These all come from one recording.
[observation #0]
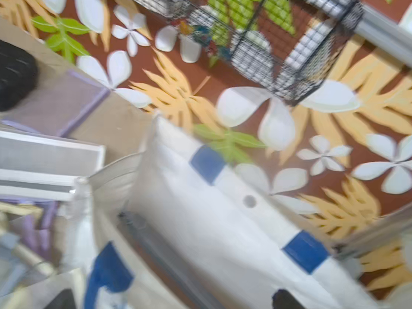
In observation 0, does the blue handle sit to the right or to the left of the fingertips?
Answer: Left.
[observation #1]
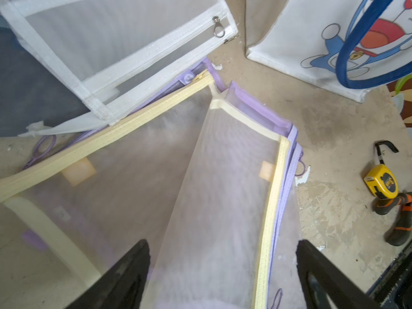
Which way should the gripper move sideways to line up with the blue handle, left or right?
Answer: Right.
